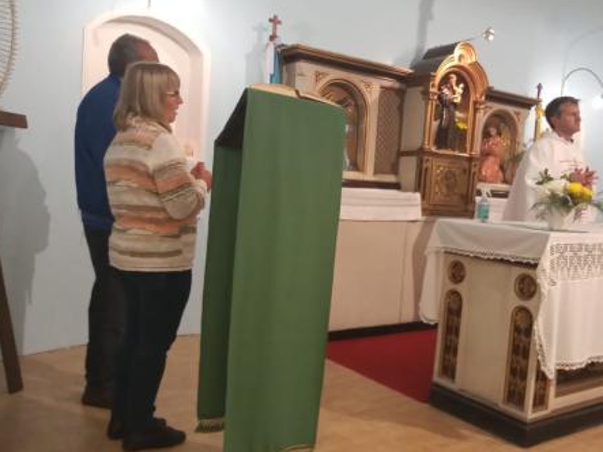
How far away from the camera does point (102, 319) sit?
11.4ft

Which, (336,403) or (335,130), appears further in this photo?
(336,403)

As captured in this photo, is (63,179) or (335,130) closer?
(335,130)

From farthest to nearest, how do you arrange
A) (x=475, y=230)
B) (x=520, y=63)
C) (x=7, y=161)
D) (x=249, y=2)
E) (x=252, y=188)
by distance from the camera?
(x=520, y=63), (x=249, y=2), (x=7, y=161), (x=475, y=230), (x=252, y=188)

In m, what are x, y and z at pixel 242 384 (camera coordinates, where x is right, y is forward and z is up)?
(-0.20, 2.26, -0.55)

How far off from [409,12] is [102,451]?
479cm

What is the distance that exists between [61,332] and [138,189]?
2279 millimetres

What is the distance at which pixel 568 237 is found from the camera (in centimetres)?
302

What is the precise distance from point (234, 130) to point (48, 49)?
2381 millimetres

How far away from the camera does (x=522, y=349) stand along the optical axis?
10.3ft

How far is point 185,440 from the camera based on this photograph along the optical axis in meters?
3.01

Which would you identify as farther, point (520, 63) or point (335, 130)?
point (520, 63)

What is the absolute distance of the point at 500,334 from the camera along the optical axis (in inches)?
129

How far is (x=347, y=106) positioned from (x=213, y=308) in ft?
11.4

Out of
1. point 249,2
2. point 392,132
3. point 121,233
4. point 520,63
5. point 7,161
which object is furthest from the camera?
point 520,63

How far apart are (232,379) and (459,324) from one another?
174cm

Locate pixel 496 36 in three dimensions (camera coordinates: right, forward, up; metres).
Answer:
(2.09, 6.83, 2.05)

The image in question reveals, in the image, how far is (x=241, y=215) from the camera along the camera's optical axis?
2186 millimetres

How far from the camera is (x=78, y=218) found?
451cm

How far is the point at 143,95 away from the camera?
2.65m

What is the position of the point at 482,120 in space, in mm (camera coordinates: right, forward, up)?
(1811, 6345, 1058)

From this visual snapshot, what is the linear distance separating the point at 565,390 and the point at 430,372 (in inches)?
46.6

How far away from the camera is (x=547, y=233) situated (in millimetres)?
2974
